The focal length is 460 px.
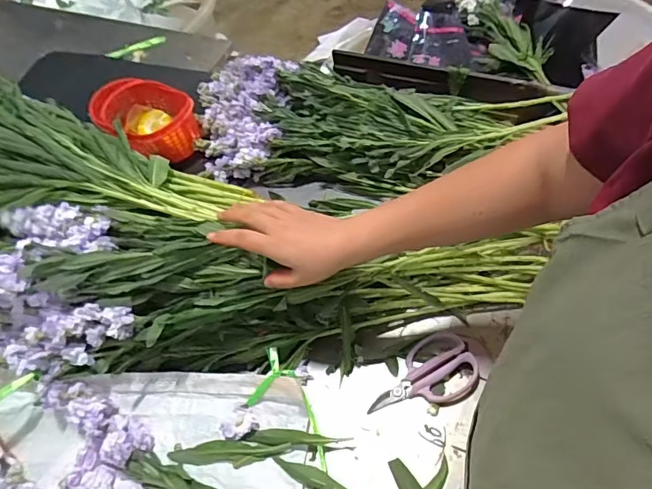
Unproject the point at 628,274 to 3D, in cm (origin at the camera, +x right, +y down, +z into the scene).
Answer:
(15.1, 1.5, 21.4)

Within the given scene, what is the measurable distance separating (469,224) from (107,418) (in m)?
0.523

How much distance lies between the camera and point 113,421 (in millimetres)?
626

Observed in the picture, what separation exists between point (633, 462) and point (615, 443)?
0.011 metres

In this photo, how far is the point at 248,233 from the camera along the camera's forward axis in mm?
534

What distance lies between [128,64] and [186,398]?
858mm

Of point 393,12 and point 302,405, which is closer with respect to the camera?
point 302,405

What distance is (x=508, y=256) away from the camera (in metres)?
0.641

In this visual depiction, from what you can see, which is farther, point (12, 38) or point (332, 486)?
point (12, 38)

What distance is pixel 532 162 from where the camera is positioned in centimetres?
40.2

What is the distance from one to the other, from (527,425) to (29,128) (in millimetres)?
827

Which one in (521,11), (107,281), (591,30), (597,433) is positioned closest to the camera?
(597,433)

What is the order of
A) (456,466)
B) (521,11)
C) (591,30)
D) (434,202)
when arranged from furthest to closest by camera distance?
(521,11) > (591,30) > (456,466) > (434,202)

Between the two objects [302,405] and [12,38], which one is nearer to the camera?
[302,405]

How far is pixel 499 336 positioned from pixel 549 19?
1.129 meters

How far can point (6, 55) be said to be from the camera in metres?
1.291

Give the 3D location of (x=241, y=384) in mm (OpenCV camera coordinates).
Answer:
(-111, 191, 631)

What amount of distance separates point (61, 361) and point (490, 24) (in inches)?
56.09

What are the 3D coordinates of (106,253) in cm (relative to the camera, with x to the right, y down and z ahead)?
(-26.8, 1.3, 60.8)

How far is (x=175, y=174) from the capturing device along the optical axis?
86.1 cm

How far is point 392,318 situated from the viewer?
66.6 cm

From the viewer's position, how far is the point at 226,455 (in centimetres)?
59.5

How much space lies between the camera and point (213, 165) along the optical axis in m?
0.880
